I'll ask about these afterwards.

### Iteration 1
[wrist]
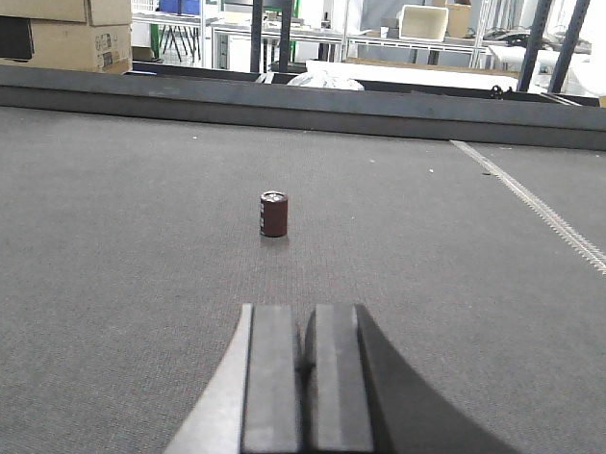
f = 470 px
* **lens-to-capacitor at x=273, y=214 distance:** 48.9cm
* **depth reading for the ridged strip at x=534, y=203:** 65.2cm
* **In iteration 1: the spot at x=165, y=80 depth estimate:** 86.9cm

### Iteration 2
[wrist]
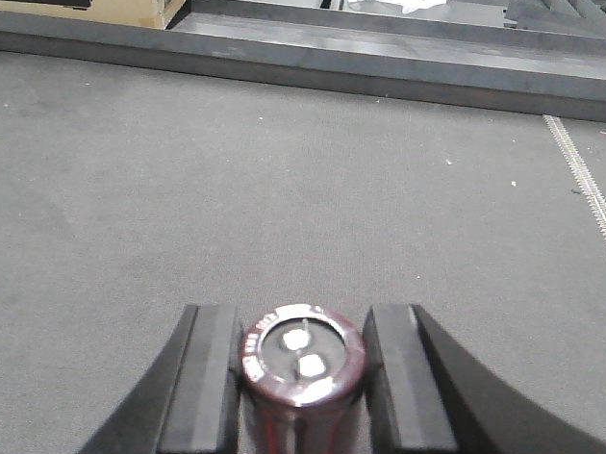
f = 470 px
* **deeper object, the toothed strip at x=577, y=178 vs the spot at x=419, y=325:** The toothed strip at x=577, y=178
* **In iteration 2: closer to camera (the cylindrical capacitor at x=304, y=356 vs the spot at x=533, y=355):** The cylindrical capacitor at x=304, y=356
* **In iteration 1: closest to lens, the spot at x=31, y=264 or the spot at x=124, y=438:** The spot at x=124, y=438
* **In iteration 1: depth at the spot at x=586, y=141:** 95.4cm
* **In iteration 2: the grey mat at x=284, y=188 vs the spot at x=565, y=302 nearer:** The spot at x=565, y=302
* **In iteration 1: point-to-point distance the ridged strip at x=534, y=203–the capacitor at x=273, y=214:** 38.2cm
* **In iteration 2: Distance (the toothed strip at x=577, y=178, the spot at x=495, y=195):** 15.2cm
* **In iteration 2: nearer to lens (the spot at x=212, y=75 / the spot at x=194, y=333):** The spot at x=194, y=333
